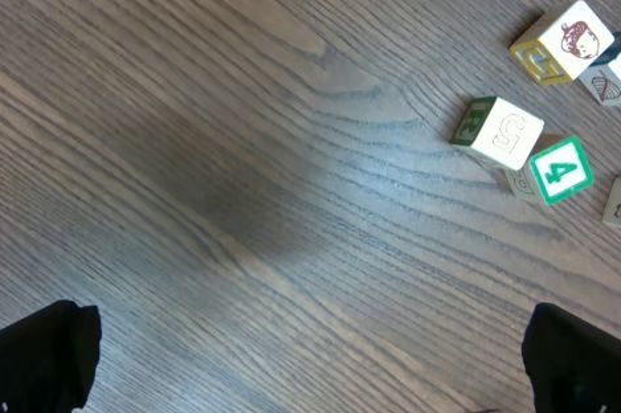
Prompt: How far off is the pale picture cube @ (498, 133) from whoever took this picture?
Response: About 0.225 m

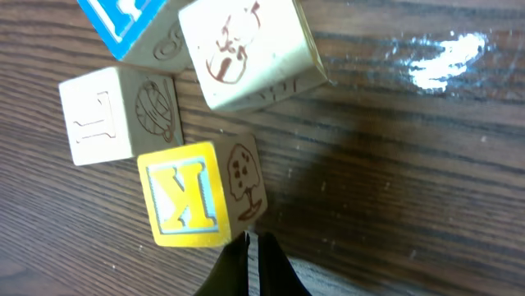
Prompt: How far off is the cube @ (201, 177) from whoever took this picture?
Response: About 0.075 m

